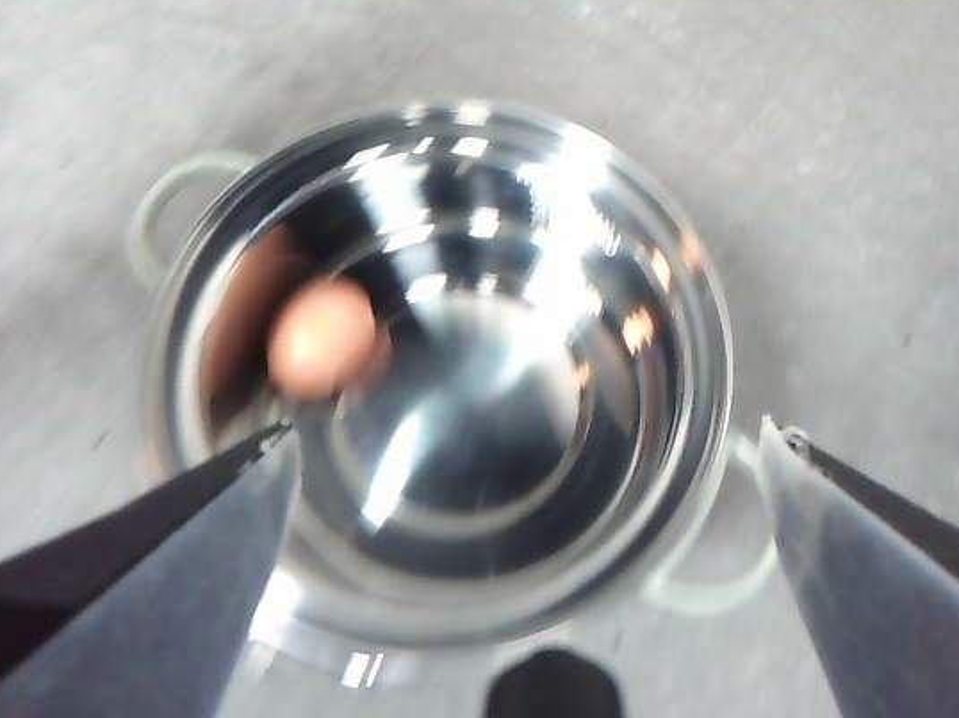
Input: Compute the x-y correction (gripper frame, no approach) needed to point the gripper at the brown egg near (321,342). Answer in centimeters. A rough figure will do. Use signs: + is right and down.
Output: -10, 8
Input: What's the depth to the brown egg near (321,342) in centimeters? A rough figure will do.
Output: 37
